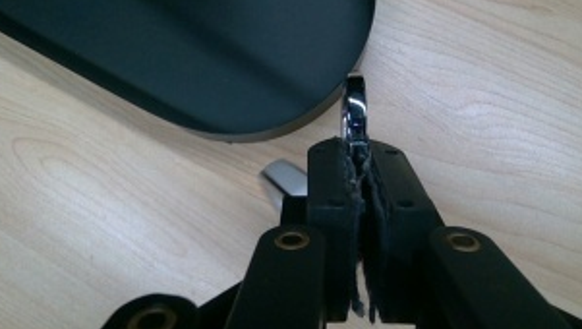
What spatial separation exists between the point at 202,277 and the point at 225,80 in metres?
0.114

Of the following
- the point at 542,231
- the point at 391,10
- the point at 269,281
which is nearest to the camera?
the point at 269,281

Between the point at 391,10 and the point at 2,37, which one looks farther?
the point at 2,37

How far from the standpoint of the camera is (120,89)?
10.02 inches

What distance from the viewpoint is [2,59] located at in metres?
0.267

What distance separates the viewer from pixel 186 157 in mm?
249

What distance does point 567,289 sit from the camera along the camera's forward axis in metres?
0.220

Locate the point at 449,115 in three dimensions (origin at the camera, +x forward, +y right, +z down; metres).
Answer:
(0.236, 0.091, -0.028)

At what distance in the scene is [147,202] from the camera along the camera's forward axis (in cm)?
24.9

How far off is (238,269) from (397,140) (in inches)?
4.56

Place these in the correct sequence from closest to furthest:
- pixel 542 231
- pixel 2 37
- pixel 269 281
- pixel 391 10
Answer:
pixel 269 281 → pixel 542 231 → pixel 391 10 → pixel 2 37

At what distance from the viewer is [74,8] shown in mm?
264

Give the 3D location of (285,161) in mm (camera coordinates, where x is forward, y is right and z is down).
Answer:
(242, -3, -2)

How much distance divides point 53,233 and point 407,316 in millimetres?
235

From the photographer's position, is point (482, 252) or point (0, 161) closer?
point (482, 252)

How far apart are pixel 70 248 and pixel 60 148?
0.059m

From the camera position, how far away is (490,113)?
0.767 feet

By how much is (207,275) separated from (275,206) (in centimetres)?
5.4

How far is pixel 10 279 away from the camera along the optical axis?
25.1 centimetres

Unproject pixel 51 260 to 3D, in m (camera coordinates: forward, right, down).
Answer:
(0.250, -0.137, 0.055)

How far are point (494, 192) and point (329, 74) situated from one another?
0.377 ft

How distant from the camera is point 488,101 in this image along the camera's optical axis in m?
0.234

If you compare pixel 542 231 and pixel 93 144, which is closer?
pixel 542 231
